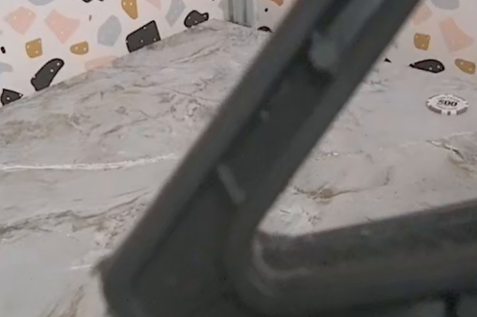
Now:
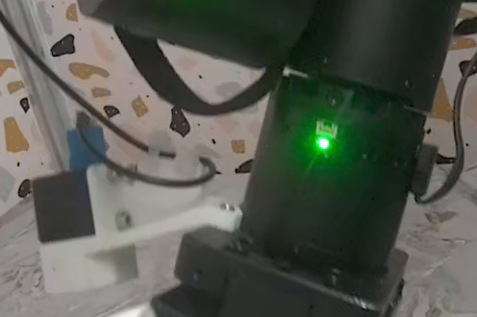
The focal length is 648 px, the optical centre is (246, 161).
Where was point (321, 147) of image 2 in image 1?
moved
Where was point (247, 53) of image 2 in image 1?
moved
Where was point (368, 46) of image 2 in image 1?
moved
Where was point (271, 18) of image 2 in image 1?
moved
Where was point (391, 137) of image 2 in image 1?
moved
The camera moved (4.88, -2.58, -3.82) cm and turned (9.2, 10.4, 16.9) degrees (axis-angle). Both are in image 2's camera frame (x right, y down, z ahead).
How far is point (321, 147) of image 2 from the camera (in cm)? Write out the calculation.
Match in image 1: it moved, so can't triangulate
Depth by eye ≈ 20.8 cm
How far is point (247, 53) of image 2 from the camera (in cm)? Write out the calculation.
Match in image 1: it moved, so can't triangulate
Depth by eye ≈ 19.8 cm
